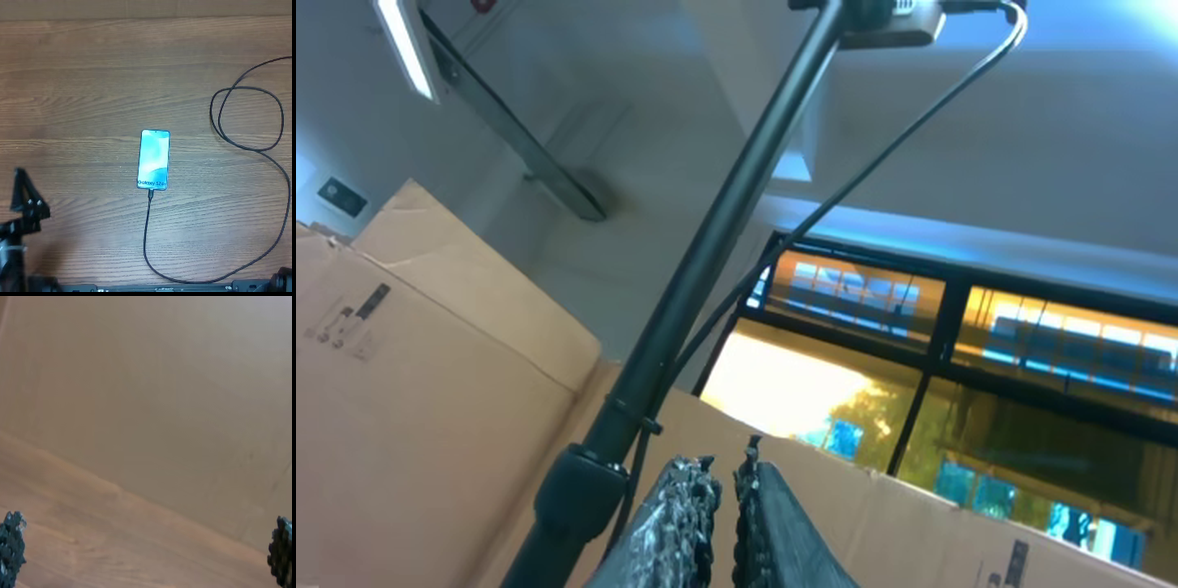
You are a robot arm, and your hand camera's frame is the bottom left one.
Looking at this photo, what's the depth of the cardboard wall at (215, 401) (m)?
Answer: 0.645 meters.
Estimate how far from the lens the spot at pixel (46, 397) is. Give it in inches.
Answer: About 27.7 inches from the camera.
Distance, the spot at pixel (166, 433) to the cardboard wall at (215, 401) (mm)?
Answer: 146 millimeters or so.
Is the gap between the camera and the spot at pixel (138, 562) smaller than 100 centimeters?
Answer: Yes.
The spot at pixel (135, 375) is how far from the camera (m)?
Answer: It's about 0.656 meters away.
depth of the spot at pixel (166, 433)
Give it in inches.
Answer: That's 26.9 inches.
